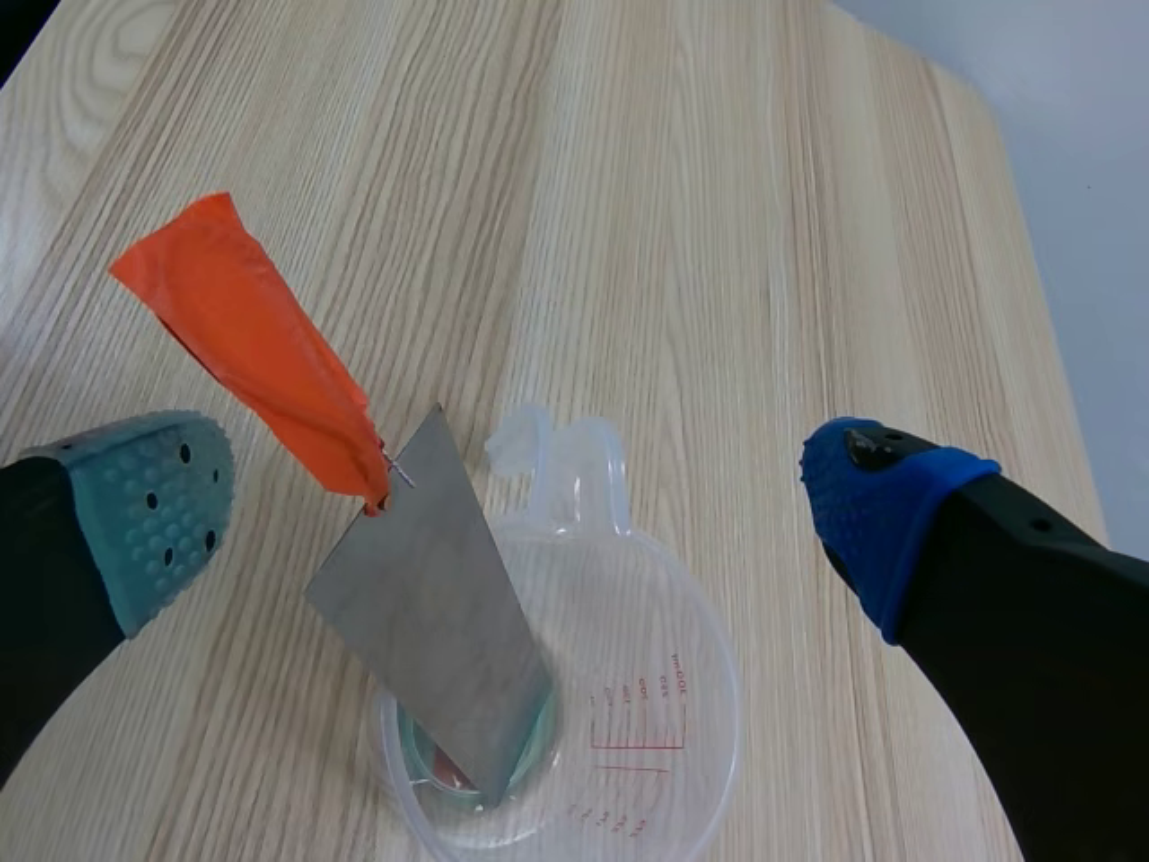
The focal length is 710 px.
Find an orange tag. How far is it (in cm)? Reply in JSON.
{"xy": [201, 270], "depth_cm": 9.0}
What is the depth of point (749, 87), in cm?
45.7
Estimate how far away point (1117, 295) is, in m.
0.622
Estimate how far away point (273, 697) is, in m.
0.216
